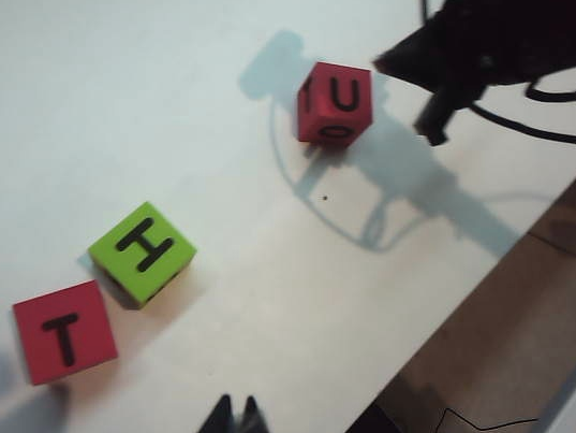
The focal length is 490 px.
With the red block at (63, 326) as the reference, is the green block at (144, 250) down or up on screen?
A: up B: down
A: up
Is the green block at (144, 250) too wide for gripper fingers that max out at 2 centimeters?
A: No B: Yes
B: Yes
Which side of the image should the green block at (144, 250) move toward to become horizontally centred?
A: right B: left
A: right
Horizontal centring check: should the red block at (63, 326) move left or right, with the camera held still?
A: left B: right
B: right
